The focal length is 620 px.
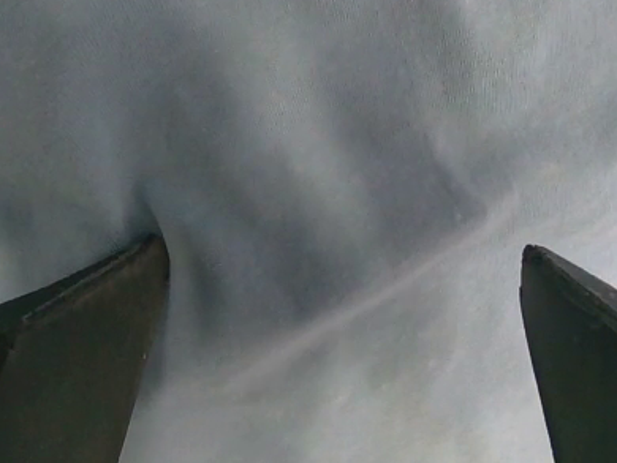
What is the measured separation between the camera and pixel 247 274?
0.167m

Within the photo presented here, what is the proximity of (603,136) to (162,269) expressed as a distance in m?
0.131

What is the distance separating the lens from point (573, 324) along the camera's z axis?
0.355 feet

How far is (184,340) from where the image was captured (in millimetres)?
174

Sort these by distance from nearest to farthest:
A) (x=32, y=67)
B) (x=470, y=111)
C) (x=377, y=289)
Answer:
(x=32, y=67), (x=470, y=111), (x=377, y=289)

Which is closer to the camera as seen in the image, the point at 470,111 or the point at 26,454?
the point at 26,454

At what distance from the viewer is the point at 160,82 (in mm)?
134

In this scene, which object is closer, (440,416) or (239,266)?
(239,266)

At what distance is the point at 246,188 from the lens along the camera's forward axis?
153 millimetres

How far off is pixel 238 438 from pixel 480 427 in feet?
0.315

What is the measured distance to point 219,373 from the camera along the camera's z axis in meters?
0.184

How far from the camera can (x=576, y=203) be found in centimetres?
18.9

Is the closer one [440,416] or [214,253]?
[214,253]

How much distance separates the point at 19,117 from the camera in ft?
0.427

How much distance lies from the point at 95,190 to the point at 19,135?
0.77 inches

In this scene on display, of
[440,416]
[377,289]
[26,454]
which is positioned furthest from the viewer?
[440,416]

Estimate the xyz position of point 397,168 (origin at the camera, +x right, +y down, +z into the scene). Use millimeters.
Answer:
(24, -17, 163)

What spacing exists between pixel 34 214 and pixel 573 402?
118mm

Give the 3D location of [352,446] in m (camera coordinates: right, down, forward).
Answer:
(0.016, 0.074, 0.221)

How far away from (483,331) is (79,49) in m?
0.151

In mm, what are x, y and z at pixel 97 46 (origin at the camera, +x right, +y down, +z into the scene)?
(-42, -37, 126)

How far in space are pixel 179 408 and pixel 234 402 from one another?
16mm

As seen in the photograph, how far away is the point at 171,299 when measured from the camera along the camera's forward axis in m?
0.165
